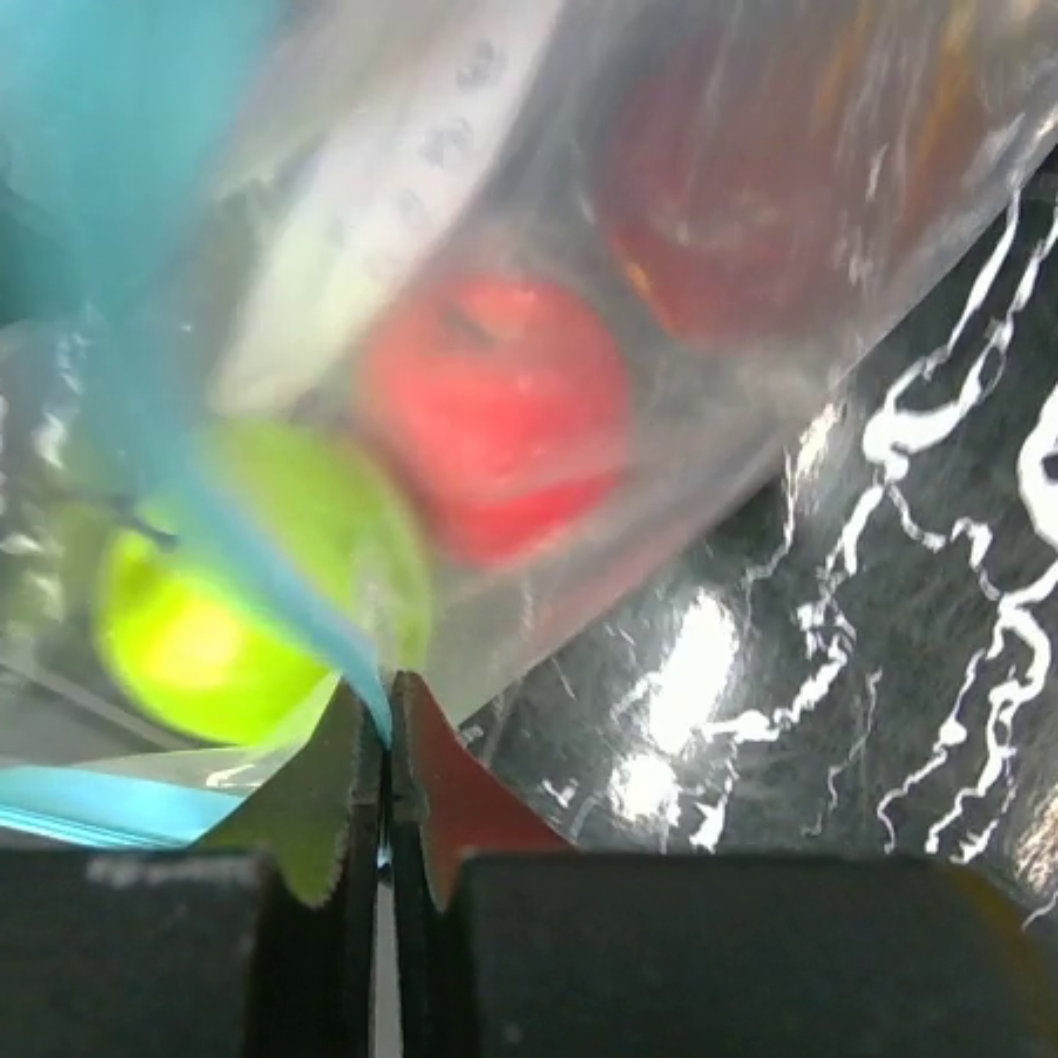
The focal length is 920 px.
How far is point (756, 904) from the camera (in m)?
0.033
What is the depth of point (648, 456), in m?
0.270
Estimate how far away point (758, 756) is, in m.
0.298
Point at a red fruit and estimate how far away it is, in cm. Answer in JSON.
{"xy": [787, 158], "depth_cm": 24.4}
